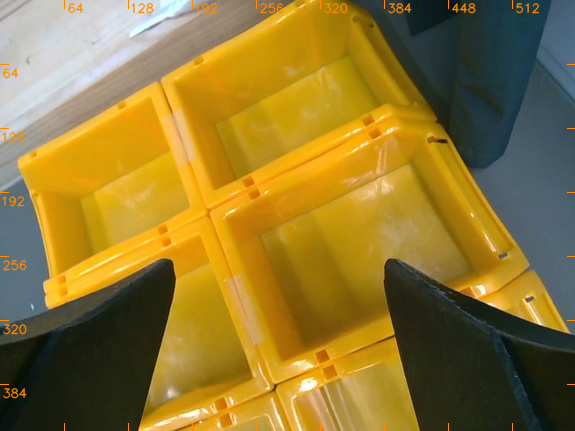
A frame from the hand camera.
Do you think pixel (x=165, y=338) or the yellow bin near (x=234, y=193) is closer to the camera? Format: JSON {"estimate": "yellow bin near (x=234, y=193)"}
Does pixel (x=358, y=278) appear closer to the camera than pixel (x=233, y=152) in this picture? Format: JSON {"estimate": true}
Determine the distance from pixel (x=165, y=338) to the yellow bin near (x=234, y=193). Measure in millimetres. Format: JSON {"estimate_mm": 158}
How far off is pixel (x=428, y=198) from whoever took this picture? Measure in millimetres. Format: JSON {"estimate_mm": 280}
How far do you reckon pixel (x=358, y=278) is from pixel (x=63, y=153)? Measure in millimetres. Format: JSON {"estimate_mm": 268}
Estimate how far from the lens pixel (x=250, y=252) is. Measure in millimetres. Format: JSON {"estimate_mm": 259}
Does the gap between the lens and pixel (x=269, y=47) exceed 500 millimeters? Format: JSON {"estimate": false}
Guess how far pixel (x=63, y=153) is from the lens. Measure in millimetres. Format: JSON {"estimate_mm": 295}
